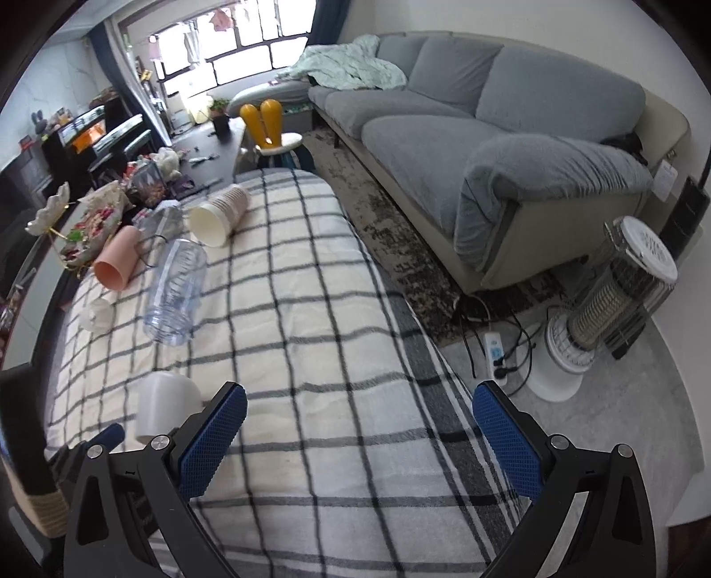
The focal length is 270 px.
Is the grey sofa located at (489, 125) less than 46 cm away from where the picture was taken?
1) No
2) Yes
1
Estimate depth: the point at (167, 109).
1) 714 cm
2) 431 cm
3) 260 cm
3
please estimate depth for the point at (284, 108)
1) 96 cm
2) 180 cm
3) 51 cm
2
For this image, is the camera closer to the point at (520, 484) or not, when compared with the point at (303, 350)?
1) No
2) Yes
2
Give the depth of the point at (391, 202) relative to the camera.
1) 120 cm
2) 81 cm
1
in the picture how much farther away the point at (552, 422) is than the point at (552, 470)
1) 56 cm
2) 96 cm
1
